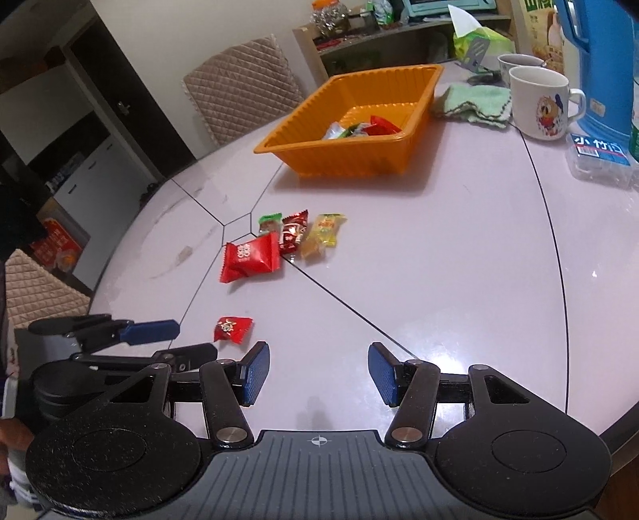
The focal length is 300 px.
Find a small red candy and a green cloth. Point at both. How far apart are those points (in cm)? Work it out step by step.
Small red candy: at (233, 329), depth ≈ 26.4 cm
Green cloth: at (475, 102), depth ≈ 32.8 cm
Difference in the image plane ≈ 42.2 cm
Depth difference = 32.8 - 26.4 = 6.4 cm
Distance = √(difference in the image plane² + depth difference²) = √(42.2² + 6.4²) = 42.7 cm
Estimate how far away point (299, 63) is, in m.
1.145
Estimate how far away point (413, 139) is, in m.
0.325
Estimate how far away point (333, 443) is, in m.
0.055
